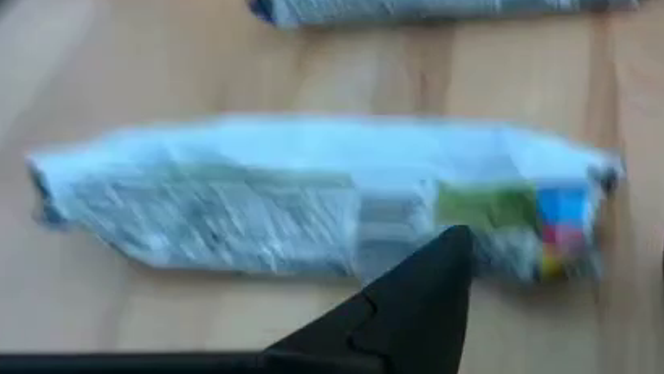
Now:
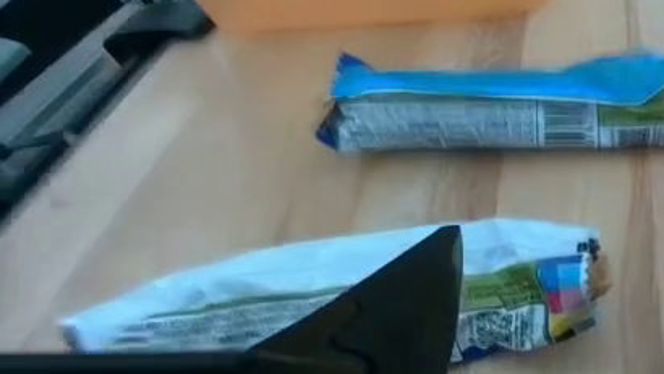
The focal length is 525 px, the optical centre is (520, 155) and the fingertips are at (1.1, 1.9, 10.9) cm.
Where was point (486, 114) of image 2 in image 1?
out of view
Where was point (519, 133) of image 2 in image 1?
out of view
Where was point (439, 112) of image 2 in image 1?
out of view
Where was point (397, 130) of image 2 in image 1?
out of view
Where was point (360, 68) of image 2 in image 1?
out of view
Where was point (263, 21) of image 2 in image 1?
out of view
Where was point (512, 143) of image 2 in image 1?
[465, 5]
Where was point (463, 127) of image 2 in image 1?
out of view
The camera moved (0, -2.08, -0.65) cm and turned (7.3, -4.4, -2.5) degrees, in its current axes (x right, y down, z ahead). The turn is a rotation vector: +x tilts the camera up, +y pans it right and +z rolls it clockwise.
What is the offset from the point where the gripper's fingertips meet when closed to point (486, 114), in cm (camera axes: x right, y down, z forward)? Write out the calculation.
In image 1: out of view, so can't triangulate
Estimated depth ≈ 16.7 cm
Right of the camera = (x - centre x) × depth / focal length = (486 - 520) × 16.7 / 525 = -1.1 cm
Down from the camera = (y - centre y) × depth / focal length = (114 - 155) × 16.7 / 525 = -1.3 cm
Offset = (right, down, depth) - fingertips = (-1.1, -1.3, 16.7) - (1.1, 1.9, 10.9) = (-2.2, -3.2, 5.8) cm
Between the fingers? no
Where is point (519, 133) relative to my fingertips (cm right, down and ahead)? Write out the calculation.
In image 1: out of view, so can't triangulate
Estimated depth ≈ 16.8 cm
Right of the camera = (x - centre x) × depth / focal length = (519 - 520) × 16.8 / 525 = 0.0 cm
Down from the camera = (y - centre y) × depth / focal length = (133 - 155) × 16.8 / 525 = -0.7 cm
Offset = (right, down, depth) - fingertips = (0.0, -0.7, 16.8) - (1.1, 1.9, 10.9) = (-1.1, -2.6, 5.9) cm
Between the fingers? no
